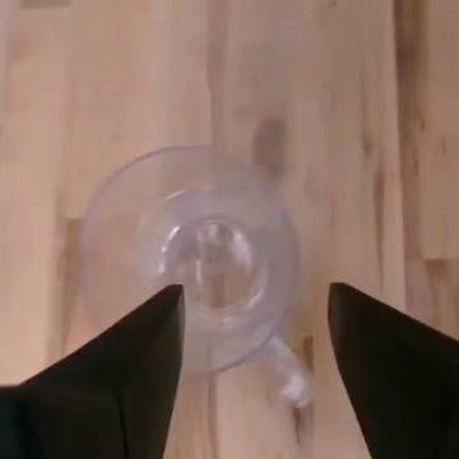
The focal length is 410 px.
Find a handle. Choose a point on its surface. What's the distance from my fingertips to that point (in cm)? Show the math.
Where the fingertips would meet: pixel (262, 299), depth ≈ 10.9 cm
Handle: pixel (295, 378), depth ≈ 20.8 cm
Forward = object depth − fingertip depth = 20.8 − 10.9 = 9.9 cm
Right of the fingertips ≈ 2.6 cm
Down from the fingertips ≈ 5.6 cm
Straight-line distance = √(forward² + right² + down²) = √(9.9² + 2.6² + 5.6²) = 11.7 cm
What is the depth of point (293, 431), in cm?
20.4
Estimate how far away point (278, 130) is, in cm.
22.8
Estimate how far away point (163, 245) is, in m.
0.226
